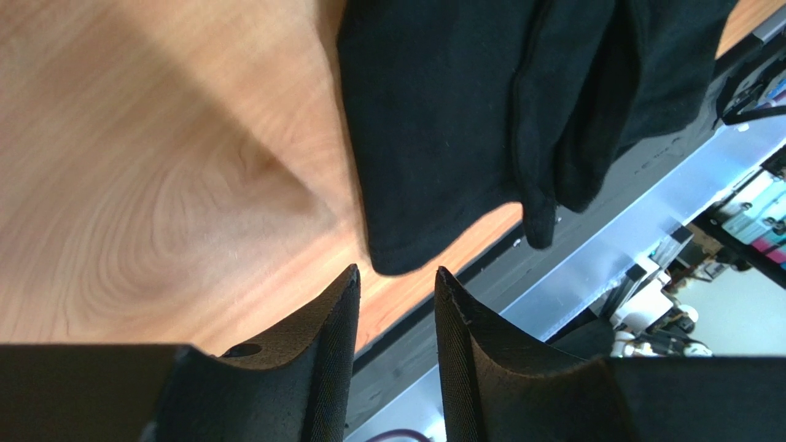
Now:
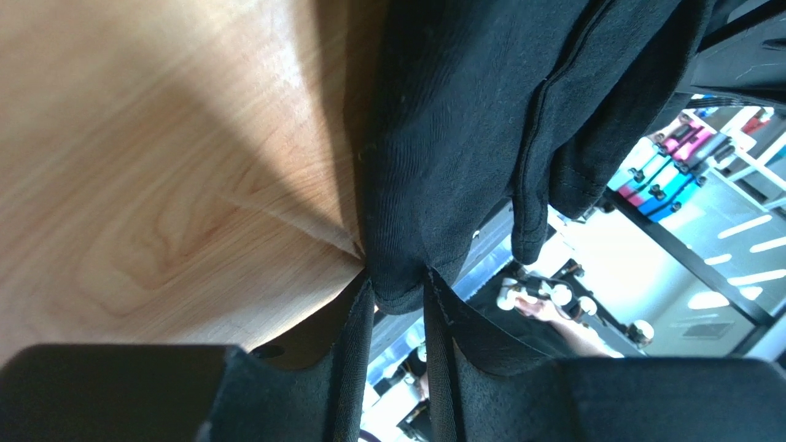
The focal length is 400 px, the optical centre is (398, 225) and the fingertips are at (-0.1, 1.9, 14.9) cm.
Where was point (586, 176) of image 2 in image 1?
[586, 172]
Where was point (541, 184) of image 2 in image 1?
[543, 178]
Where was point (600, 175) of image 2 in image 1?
[597, 169]
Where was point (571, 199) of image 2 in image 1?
[574, 194]
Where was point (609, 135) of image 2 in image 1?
[598, 131]
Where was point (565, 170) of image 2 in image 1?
[566, 167]
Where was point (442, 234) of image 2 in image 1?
[434, 198]
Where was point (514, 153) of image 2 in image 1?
[500, 138]
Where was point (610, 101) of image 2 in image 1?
[592, 99]
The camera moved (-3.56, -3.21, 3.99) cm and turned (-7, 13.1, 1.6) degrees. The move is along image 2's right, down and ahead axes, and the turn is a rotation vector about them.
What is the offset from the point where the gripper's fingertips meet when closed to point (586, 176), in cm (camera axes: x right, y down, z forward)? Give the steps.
Same point in image 1: (586, 172)
Lens distortion: small
Without the rotation = (586, 172) rotated by (7, -13.1, -1.6) degrees = (484, 123)
Parallax in x = 484 - 586 = -102 px
Pixels from centre = 484 - 398 = 86 px
Depth = (focal length · move right - pixels from centre · move ahead) / parallax = (400 · (-3.56) - 86 · 3.99) / (-102) = (-1424 - 343.14) / (-102) = -1767.14 / (-102) = 17.3 cm
Right of the camera = (x - centre x) · depth / focal length = (586 - 398) · 17.3 / 400 = 8.1 cm
Down from the camera = (y - centre y) · depth / focal length = (176 - 225) · 17.3 / 400 = -2.1 cm
Offset = (right, down, depth) - fingertips = (8.1, -2.1, 17.3) - (-0.1, 1.9, 14.9) = (8.2, -4.0, 2.4) cm
Between the fingers? no
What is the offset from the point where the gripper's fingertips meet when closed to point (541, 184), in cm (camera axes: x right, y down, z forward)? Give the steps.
Same point in image 1: (543, 178)
Lens distortion: small
Without the rotation = (543, 178) rotated by (7, -13.1, -1.6) degrees = (446, 129)
Parallax in x = 446 - 541 = -95 px
Pixels from centre = 446 - 398 = 48 px
Depth = (focal length · move right - pixels from centre · move ahead) / parallax = (400 · (-3.56) - 48 · 3.99) / (-95) = (-1424 - 191.52) / (-95) = -1615.52 / (-95) = 17.0 cm
Right of the camera = (x - centre x) · depth / focal length = (541 - 398) · 17.0 / 400 = 6.1 cm
Down from the camera = (y - centre y) · depth / focal length = (184 - 225) · 17.0 / 400 = -1.7 cm
Offset = (right, down, depth) - fingertips = (6.1, -1.7, 17.0) - (-0.1, 1.9, 14.9) = (6.2, -3.6, 2.1) cm
Between the fingers? no
